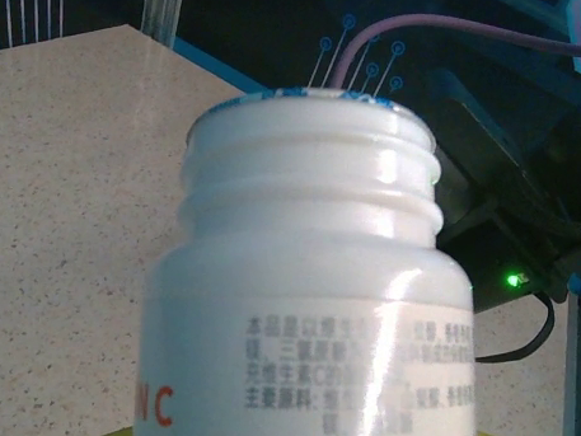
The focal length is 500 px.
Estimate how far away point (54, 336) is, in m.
0.335
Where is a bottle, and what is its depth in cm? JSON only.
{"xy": [305, 279], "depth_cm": 5.1}
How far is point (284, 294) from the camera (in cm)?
5.1
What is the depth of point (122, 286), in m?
0.384
